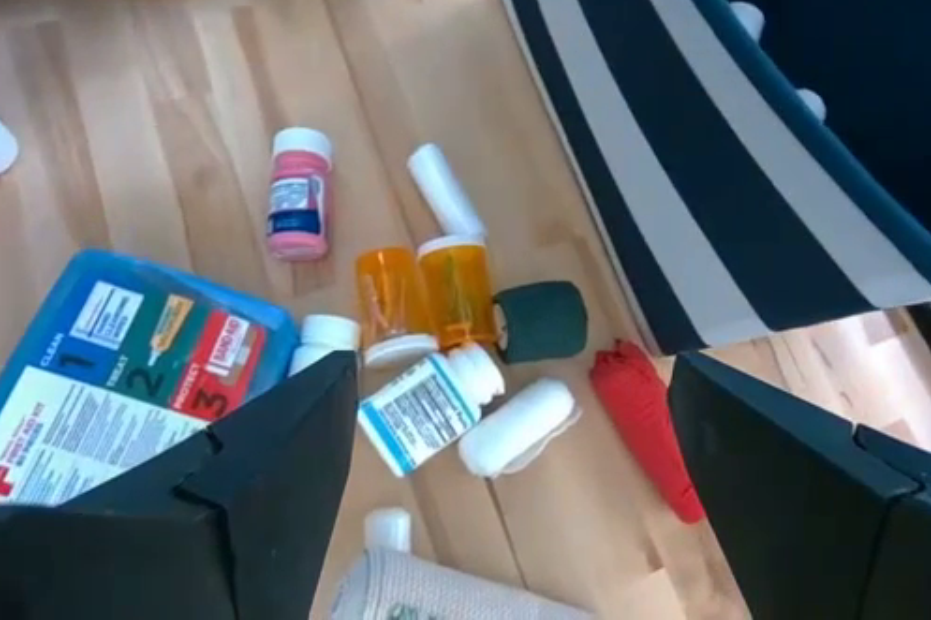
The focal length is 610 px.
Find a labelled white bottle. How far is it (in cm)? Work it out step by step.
Pixel: (428, 405)
Edges: (373, 446), (492, 361)
Apparent size = sqrt((492 - 373)^2 + (446 - 361)^2) = 146 px
Actual size: about 8.6 cm
Distance from the camera = focal length * actual size / apparent size = 610 * 8.6 / 146 = 35.9 cm
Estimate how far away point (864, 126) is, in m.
0.458
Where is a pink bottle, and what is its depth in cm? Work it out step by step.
Pixel: (300, 191)
Edges: (296, 261), (302, 128)
Apparent size = sqrt((302 - 296)^2 + (261 - 128)^2) = 133 px
Actual size: about 8.7 cm
Distance from the camera = focal length * actual size / apparent size = 610 * 8.7 / 133 = 39.9 cm
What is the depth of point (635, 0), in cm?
27.0
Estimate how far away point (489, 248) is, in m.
0.433
